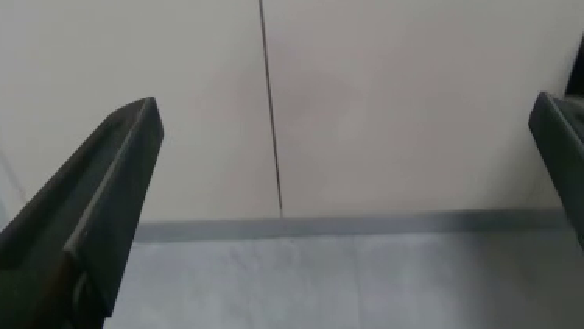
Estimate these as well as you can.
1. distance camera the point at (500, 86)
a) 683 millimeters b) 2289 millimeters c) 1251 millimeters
a
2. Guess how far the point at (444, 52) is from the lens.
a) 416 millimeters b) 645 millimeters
b
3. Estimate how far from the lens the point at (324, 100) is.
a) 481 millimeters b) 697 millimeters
b
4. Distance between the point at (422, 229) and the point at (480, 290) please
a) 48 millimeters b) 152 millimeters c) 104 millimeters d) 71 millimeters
b
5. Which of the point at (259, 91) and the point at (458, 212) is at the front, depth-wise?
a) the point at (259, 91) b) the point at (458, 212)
a
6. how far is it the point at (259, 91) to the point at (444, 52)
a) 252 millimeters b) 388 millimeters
a
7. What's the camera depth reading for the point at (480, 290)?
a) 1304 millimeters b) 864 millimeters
b
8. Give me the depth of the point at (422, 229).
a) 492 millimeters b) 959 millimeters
b
